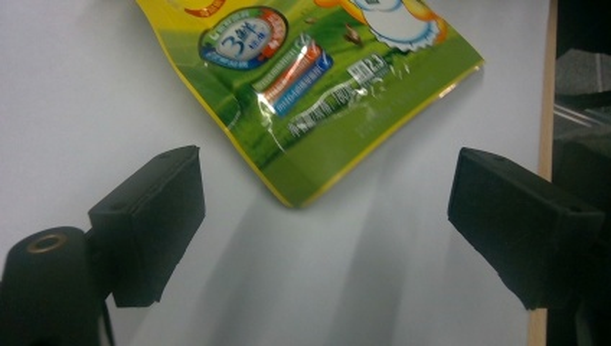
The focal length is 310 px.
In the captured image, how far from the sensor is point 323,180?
0.390 ft

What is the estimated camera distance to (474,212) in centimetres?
8.8

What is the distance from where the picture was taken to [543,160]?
0.152 meters

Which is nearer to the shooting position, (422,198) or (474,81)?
(422,198)

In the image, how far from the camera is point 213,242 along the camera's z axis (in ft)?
0.379

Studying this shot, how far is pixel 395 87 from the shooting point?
0.436ft

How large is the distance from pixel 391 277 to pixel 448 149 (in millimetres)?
71

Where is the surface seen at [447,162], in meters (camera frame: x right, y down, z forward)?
(0.067, -0.005, 0.145)

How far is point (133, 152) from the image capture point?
0.131m

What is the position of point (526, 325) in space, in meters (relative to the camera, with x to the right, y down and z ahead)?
(0.081, 0.055, 0.112)

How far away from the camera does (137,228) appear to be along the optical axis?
0.208 feet

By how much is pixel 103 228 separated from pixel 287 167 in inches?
2.70

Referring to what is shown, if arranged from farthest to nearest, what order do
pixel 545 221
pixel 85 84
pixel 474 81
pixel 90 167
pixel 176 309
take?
pixel 474 81
pixel 85 84
pixel 90 167
pixel 176 309
pixel 545 221

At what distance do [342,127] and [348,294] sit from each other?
0.206ft

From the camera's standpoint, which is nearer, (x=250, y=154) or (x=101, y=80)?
(x=250, y=154)

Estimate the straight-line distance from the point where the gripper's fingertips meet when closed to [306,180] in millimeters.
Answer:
13

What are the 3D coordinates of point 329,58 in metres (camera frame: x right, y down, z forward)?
(0.011, -0.048, 0.130)

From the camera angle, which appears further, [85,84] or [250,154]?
[85,84]

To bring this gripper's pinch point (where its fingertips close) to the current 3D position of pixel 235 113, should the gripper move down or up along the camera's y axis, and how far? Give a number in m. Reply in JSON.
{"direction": "up", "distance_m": 0.030}

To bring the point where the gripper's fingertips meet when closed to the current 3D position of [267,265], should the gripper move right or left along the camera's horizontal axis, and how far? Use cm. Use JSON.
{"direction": "left", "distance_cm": 2.4}

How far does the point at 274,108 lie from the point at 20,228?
101mm

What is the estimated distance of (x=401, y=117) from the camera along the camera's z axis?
130mm

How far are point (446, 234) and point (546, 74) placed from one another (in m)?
0.134

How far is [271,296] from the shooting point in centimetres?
10.8

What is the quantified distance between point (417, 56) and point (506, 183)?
0.278 feet

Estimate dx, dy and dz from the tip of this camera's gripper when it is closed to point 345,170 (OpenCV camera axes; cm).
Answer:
(0.5, -0.7, 0.8)

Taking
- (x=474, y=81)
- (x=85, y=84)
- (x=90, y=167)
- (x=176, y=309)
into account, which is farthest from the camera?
(x=474, y=81)
